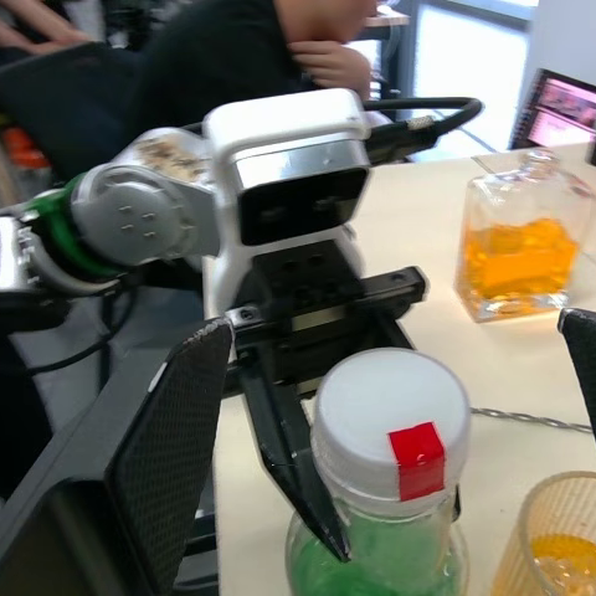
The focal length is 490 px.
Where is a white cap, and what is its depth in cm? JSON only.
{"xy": [391, 427], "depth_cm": 10.2}
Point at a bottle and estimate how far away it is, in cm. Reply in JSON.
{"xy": [529, 214], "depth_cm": 38.7}
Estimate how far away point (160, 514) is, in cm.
6.5
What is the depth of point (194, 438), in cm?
7.8
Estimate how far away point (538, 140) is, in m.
1.140
